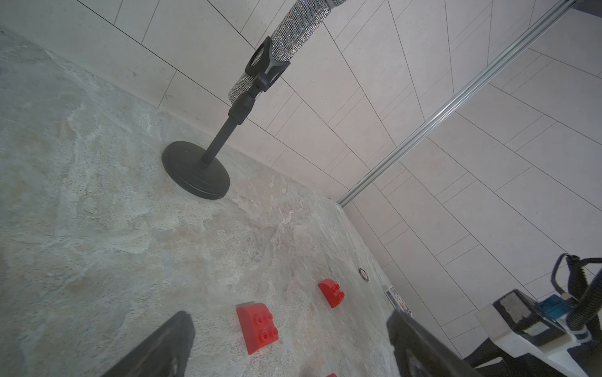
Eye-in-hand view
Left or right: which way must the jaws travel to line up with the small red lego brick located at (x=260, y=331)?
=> left
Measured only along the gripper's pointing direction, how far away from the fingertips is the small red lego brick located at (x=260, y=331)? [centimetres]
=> 7.5 cm
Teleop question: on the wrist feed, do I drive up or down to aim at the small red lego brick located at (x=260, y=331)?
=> down
